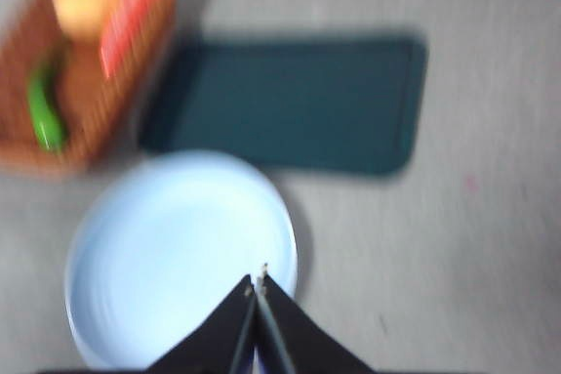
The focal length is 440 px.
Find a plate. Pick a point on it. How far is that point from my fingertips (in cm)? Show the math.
Where the fingertips would meet: at (260, 306), depth ~ 12.3 cm
Plate: at (195, 221), depth ~ 40.0 cm
Ahead = object depth - fingertip depth = 40.0 - 12.3 = 27.7 cm
Right of the fingertips ~ -5.7 cm
Down from the fingertips ~ -1.1 cm
Total distance = sqrt(ahead**2 + right**2 + down**2) = sqrt(27.7**2 + (-5.7)**2 + (-1.1)**2) = 28.3 cm
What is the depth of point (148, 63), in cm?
46.4
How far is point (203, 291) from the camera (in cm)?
37.0
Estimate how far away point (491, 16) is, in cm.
40.5
